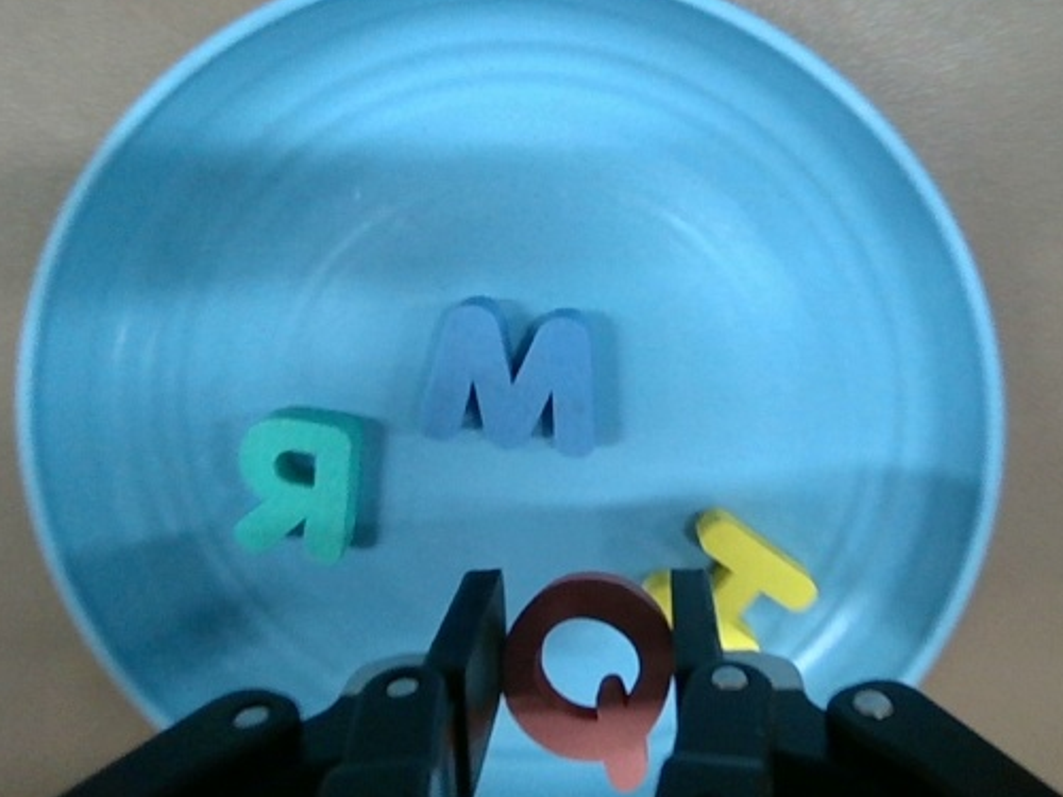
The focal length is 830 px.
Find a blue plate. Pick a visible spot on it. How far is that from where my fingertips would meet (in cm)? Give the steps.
Where the fingertips would meet: at (586, 611), depth ≈ 16.4 cm
Blue plate: at (538, 132), depth ≈ 16.8 cm
Ahead = object depth - fingertip depth = 16.8 - 16.4 = 0.4 cm
Right of the fingertips ≈ -1.0 cm
Down from the fingertips ≈ -9.6 cm
Distance = √(ahead² + right² + down²) = √(0.4² + (-1.0)² + (-9.6)²) = 9.7 cm
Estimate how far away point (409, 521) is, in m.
0.188
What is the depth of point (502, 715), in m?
0.197
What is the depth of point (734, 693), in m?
0.113
